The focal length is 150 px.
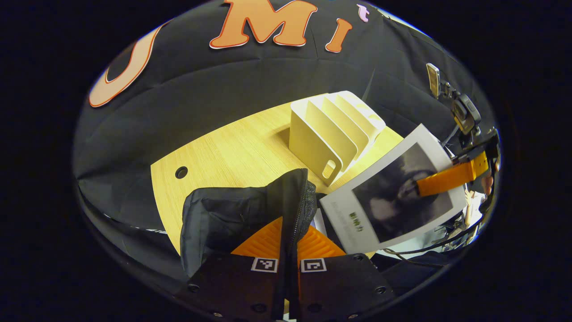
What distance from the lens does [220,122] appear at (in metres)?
0.543

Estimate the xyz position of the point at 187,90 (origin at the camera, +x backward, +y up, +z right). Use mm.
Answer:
(-316, 269, -313)

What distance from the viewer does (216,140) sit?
0.525m

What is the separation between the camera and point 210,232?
0.261m

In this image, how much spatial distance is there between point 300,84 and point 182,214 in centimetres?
76.6

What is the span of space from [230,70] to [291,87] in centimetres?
33.3

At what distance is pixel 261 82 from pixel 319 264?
0.616 metres

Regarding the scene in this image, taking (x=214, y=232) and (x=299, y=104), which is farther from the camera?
(x=299, y=104)

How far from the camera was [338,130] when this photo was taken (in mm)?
381

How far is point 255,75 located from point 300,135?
1.052 ft

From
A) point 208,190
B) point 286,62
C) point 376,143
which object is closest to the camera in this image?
point 208,190

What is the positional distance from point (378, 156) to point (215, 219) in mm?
665

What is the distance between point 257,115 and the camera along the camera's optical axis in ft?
2.098

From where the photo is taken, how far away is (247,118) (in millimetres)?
621

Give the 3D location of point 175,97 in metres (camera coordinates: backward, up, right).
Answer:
(-0.305, 0.243, -0.352)

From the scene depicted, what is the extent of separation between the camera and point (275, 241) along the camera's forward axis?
92 millimetres

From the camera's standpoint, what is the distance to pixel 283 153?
0.508 metres

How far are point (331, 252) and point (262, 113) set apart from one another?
2.220 ft

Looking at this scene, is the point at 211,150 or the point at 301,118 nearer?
the point at 301,118

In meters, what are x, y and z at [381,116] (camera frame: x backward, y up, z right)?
(-1.021, 0.491, 0.878)

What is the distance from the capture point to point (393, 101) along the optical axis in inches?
33.22

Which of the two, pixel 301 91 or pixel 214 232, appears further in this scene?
pixel 301 91

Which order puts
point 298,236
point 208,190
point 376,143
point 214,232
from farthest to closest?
point 376,143 → point 208,190 → point 214,232 → point 298,236
